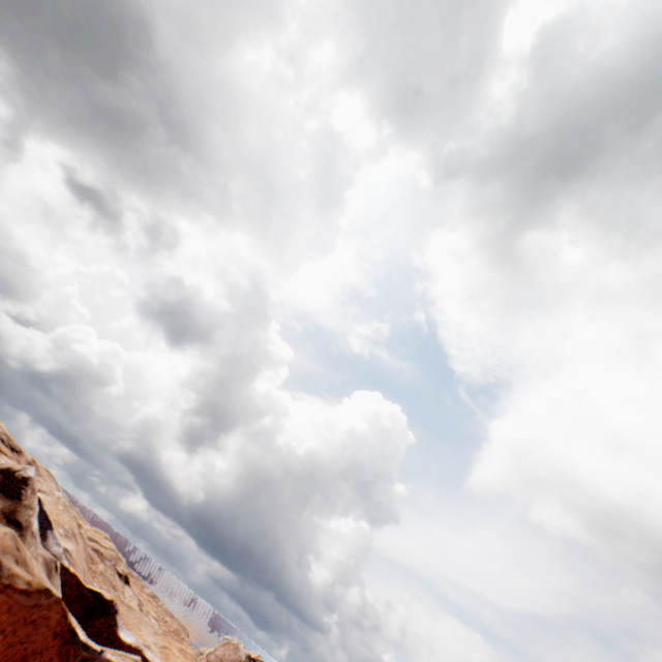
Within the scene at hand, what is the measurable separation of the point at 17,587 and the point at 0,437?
51835 millimetres

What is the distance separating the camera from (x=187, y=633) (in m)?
53.3

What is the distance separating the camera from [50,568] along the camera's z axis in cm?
2047

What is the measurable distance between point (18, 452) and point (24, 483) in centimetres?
3646

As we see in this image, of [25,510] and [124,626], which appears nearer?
[25,510]

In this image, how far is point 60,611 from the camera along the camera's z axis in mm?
9172

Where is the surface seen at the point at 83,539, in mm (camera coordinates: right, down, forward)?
(-24231, 20386, 32375)

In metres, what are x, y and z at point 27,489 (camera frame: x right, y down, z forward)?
(-19.32, 10.10, 21.06)

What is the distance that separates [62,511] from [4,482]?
12.5m

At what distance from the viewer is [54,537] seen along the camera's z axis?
86.0 ft

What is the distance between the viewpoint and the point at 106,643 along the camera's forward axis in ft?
78.8

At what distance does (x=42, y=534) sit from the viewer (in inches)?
1022

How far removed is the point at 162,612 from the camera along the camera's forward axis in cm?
5300

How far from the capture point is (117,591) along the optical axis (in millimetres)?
33688

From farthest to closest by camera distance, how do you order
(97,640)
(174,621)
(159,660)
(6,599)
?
(174,621) > (159,660) > (97,640) > (6,599)

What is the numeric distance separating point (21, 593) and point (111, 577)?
3553 cm

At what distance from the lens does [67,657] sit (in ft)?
32.1

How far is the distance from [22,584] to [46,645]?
227 cm

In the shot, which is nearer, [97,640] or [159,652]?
[97,640]

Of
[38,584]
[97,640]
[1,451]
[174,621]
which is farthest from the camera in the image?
[174,621]

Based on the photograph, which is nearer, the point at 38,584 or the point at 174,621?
the point at 38,584

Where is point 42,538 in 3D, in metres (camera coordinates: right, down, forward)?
(-22.40, 16.12, 25.73)

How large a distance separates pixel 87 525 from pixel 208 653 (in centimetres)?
2326
